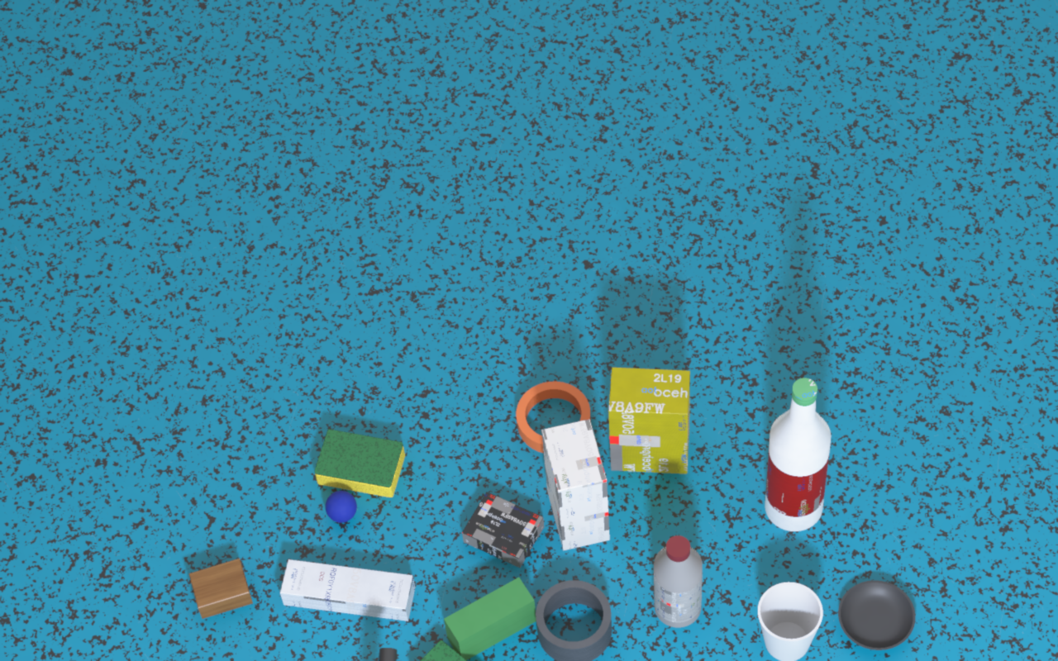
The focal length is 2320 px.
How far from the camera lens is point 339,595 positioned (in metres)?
2.987

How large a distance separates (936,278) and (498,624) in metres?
0.813

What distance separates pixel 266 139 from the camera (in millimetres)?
3435

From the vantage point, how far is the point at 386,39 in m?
3.525

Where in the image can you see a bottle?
(678, 583)

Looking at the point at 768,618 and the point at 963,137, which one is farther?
the point at 963,137

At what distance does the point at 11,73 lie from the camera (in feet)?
11.572

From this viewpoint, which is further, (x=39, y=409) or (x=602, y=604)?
(x=39, y=409)

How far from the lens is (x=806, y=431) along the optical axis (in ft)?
9.385

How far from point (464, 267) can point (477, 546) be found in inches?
17.63

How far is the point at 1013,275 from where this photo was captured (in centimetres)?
323.9

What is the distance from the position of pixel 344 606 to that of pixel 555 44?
97.7cm

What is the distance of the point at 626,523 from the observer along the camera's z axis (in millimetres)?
3063

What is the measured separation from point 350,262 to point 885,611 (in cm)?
91.0

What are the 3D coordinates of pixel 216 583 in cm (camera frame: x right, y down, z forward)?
(-40.4, 32.8, 300.9)

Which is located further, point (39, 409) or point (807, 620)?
point (39, 409)

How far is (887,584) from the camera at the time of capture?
2.976 m

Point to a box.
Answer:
(649,420)

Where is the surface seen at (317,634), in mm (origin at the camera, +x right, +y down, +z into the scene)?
(-273, 392, 3000)
